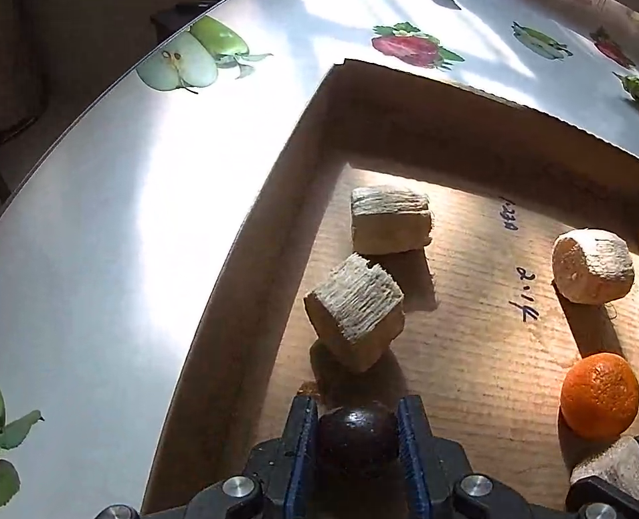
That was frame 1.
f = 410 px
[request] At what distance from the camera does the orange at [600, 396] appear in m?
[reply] 0.111
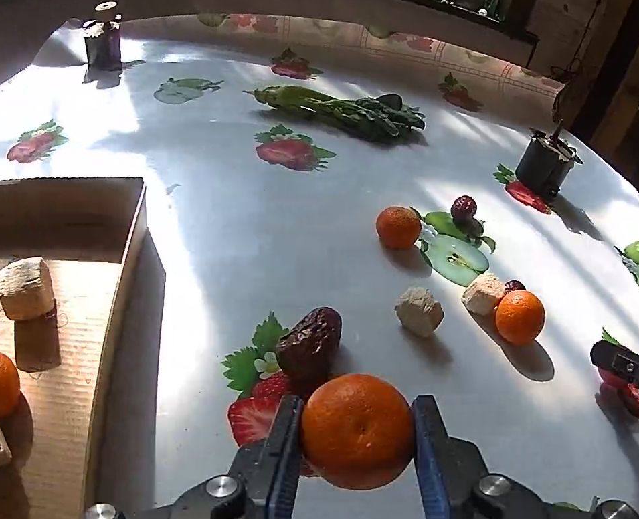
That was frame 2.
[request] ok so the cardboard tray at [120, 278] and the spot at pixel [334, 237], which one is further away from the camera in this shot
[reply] spot at pixel [334, 237]
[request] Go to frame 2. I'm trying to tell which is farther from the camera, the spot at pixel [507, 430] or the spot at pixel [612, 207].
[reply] spot at pixel [612, 207]
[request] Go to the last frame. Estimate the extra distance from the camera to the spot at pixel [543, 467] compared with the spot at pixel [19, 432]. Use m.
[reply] 0.036
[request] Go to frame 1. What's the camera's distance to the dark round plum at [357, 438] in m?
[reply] 0.109
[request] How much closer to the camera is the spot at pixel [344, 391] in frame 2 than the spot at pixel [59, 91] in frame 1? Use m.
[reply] 1.436
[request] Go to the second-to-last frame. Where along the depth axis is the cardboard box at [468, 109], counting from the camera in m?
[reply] 0.196
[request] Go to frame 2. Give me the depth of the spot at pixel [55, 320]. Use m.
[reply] 0.201
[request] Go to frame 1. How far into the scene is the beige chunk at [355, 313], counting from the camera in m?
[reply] 0.121
